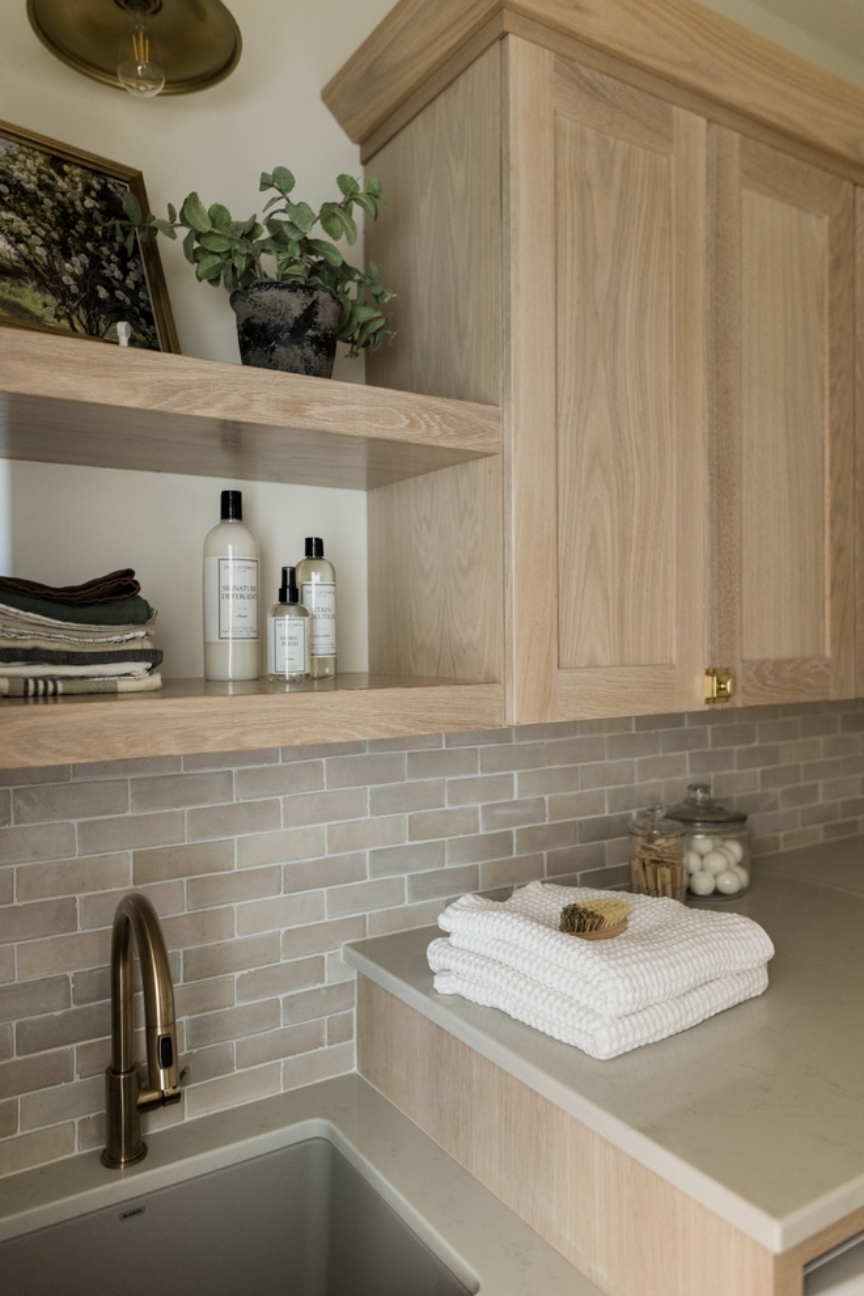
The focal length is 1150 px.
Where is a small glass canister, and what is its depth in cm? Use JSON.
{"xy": [714, 846], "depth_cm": 187.6}
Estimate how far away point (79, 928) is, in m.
1.43
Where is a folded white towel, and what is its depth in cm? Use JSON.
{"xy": [609, 964], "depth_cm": 130.0}
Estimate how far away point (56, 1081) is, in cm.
142.0
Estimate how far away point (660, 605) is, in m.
1.55
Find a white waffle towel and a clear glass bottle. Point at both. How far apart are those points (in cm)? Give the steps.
White waffle towel: at (577, 1016), depth ~ 130.9 cm
Clear glass bottle: at (231, 596), depth ~ 141.8 cm
Difference in the image plane ~ 63.6 cm
Depth difference = 141.8 - 130.9 = 10.9 cm
Distance = sqrt(difference in the image plane**2 + depth difference**2) = sqrt(63.6**2 + 10.9**2) = 64.5 cm
